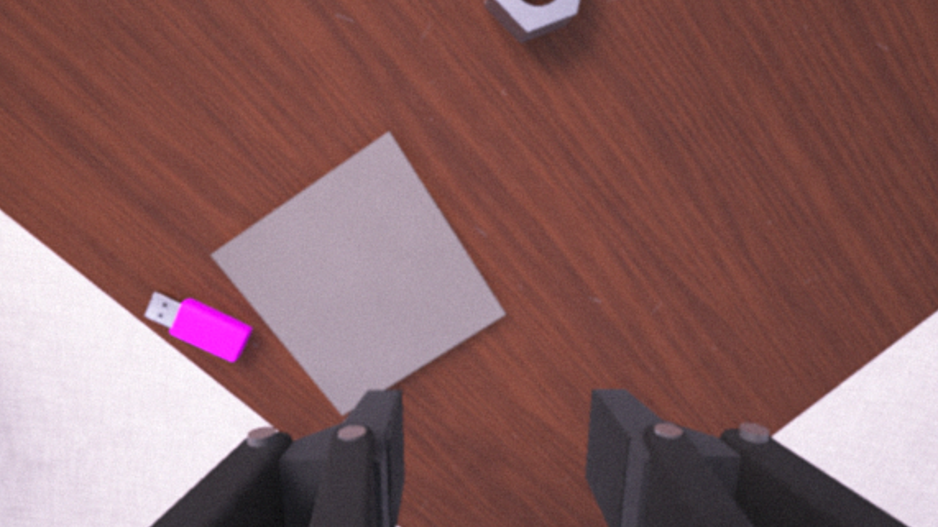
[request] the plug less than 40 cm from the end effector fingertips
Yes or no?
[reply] Yes.
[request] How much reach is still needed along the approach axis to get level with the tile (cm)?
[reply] Looks like 11.1 cm.
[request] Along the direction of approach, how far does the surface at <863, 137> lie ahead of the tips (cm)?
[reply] Close to 11.8 cm.
